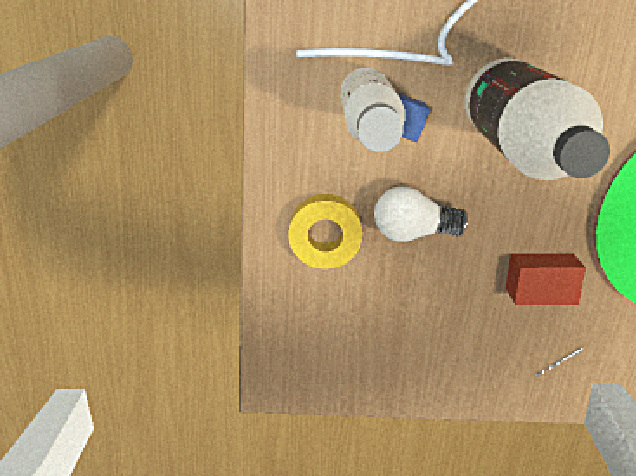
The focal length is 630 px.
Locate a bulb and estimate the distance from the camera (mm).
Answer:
[416, 215], 528 mm

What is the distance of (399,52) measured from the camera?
515mm

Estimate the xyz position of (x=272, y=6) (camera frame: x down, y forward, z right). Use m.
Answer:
(-0.185, 0.505, -0.036)

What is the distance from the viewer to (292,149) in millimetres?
552

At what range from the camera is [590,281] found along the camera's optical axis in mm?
607

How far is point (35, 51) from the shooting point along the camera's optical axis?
1422mm

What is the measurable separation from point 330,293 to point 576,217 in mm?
244

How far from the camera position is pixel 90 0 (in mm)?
1381

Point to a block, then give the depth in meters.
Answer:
(545, 277), 0.569 meters

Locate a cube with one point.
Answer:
(413, 116)

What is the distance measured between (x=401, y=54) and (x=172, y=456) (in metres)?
1.673

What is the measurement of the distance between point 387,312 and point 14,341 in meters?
1.434

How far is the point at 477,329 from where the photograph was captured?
0.628m

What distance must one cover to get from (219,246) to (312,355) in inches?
39.89

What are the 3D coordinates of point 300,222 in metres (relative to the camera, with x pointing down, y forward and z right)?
(-0.014, 0.559, -0.015)

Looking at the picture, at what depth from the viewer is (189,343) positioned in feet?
5.678

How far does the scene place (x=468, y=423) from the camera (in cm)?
185.4

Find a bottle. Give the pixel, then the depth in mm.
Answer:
[538, 120], 401 mm
